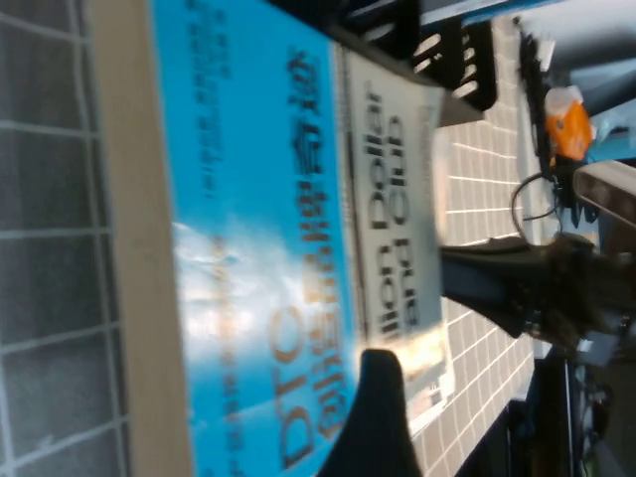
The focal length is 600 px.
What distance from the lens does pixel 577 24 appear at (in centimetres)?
99.5

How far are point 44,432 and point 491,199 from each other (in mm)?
673

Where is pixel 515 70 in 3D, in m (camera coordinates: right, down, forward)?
(0.319, -0.281, 0.961)

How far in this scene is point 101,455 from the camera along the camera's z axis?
0.235 meters

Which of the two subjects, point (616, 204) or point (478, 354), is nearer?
point (616, 204)

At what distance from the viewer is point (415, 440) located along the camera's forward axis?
0.255ft

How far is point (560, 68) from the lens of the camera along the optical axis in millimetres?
1119

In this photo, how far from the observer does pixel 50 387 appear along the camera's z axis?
0.220m

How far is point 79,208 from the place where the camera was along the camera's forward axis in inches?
9.34

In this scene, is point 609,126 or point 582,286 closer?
point 582,286

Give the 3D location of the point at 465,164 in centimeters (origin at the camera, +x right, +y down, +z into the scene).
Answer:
(17.8, -9.7, 70.7)

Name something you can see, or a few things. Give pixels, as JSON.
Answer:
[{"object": "cover", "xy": [248, 248]}]

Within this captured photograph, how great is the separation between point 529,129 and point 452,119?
62.4 cm

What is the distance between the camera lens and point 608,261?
357mm

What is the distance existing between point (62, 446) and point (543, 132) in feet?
3.323

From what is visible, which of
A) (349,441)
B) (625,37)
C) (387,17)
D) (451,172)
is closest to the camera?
(349,441)

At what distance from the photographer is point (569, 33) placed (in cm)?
102.1

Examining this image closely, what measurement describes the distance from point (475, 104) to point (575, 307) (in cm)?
18.7
